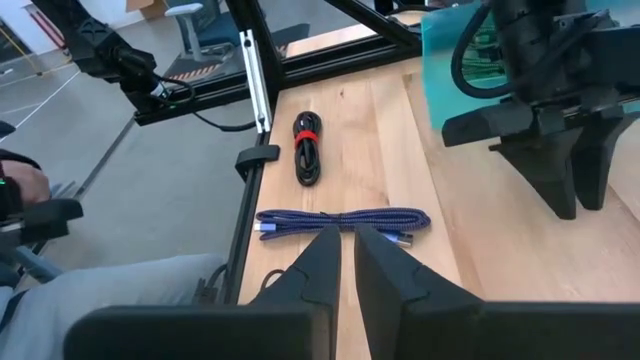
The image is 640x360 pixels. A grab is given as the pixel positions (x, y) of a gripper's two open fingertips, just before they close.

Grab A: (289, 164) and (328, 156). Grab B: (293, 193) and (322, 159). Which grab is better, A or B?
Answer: A

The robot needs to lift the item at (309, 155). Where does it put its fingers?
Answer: [[289, 166], [328, 157]]

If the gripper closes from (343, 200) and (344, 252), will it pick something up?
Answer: Yes

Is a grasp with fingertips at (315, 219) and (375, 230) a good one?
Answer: No

